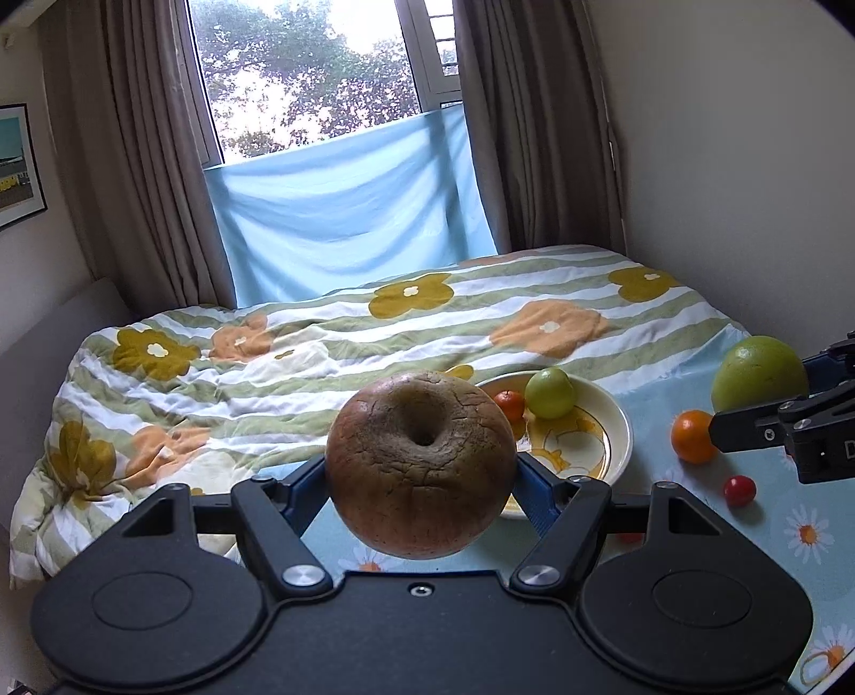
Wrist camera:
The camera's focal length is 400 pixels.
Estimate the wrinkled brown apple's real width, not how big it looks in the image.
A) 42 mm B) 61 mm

B) 61 mm

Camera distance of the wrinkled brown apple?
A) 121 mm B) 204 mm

A) 121 mm

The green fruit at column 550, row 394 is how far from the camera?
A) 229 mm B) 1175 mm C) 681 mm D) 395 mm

D) 395 mm

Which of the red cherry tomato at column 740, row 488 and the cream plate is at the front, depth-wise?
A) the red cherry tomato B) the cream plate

A) the red cherry tomato

